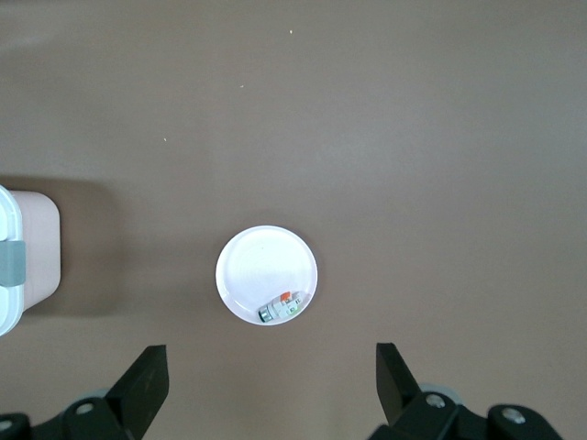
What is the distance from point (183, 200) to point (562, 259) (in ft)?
2.362

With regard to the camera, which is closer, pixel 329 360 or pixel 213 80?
pixel 213 80

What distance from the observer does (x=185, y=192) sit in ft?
2.123

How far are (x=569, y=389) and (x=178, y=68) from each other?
95.9cm

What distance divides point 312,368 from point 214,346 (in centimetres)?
19.2

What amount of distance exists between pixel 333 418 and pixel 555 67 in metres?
0.774

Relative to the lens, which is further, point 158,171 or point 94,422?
point 158,171

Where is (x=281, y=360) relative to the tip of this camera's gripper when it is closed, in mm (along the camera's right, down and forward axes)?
(-17, 207, 514)

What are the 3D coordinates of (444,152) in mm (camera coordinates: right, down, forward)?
(272, -126, 646)

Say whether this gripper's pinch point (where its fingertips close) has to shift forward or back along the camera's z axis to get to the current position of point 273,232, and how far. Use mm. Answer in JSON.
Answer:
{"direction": "forward", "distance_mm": 484}

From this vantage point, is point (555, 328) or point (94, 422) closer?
point (94, 422)

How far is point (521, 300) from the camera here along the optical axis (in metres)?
0.673

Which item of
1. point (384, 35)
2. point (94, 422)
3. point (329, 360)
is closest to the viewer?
point (94, 422)

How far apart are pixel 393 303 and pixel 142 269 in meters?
0.474

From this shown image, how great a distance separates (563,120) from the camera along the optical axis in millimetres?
643

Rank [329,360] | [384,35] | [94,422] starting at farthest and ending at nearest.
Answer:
[329,360] → [384,35] → [94,422]

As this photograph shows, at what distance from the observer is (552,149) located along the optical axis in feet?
2.126

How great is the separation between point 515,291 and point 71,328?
0.847m

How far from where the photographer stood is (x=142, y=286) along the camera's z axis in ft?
2.170

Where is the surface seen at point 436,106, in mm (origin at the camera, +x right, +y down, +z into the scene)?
(254, -207, 638)

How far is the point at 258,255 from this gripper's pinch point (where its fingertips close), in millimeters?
494

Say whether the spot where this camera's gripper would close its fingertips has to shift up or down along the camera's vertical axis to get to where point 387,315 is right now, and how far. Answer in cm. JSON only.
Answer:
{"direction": "down", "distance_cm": 11.9}

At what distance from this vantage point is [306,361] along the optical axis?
678 mm

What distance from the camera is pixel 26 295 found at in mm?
538

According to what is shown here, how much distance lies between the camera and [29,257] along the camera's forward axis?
21.31 inches

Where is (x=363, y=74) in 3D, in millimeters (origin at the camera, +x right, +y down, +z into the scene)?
(122, -262, 632)

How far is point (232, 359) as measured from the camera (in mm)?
676
